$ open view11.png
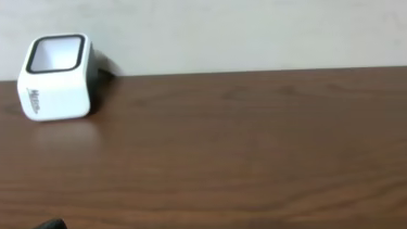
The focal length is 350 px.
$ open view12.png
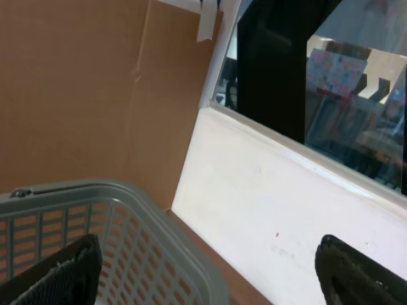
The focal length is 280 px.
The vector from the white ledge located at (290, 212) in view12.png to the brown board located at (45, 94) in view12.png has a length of 55.3 centimeters.
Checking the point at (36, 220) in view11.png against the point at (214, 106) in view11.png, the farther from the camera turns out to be the point at (214, 106) in view11.png.
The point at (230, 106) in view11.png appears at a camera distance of 50.8 centimeters.
